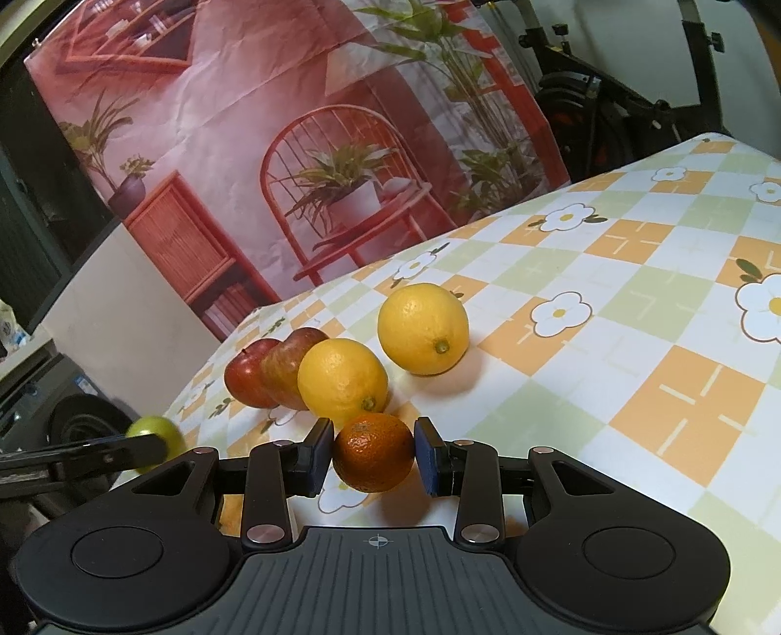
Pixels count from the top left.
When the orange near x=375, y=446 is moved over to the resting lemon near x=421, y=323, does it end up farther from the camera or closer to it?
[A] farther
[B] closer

[A]

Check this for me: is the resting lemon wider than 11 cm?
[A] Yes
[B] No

[B]

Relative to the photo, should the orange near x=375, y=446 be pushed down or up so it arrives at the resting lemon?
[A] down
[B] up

[B]

